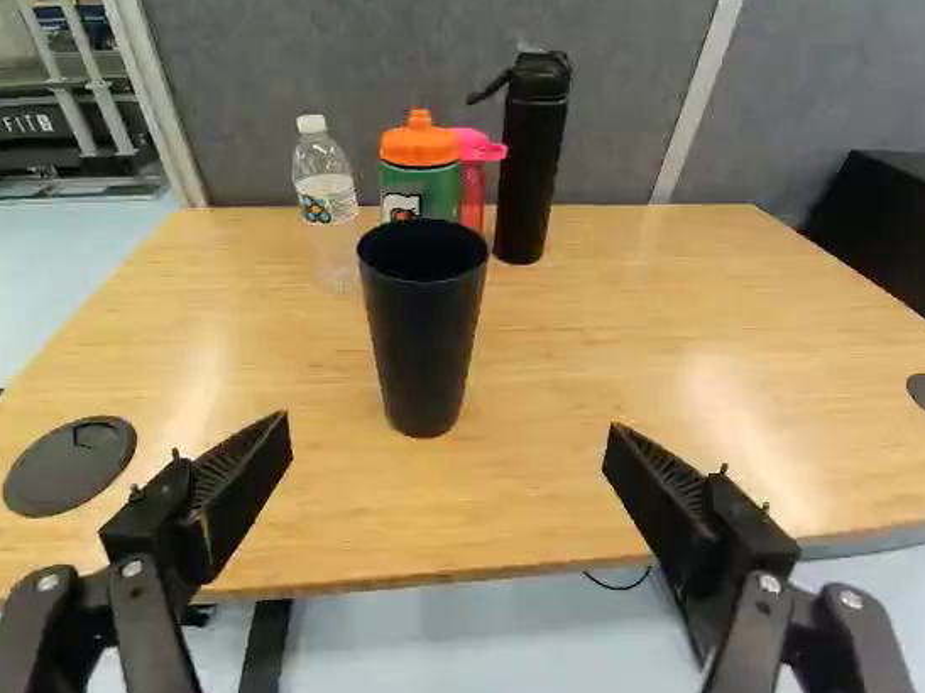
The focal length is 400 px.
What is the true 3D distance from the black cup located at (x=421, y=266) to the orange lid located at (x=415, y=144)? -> approximately 3.9 inches
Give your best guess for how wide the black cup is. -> approximately 3.0 inches
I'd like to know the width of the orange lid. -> approximately 2.5 inches
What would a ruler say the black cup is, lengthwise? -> approximately 6.8 inches
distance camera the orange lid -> approximately 12.8 inches
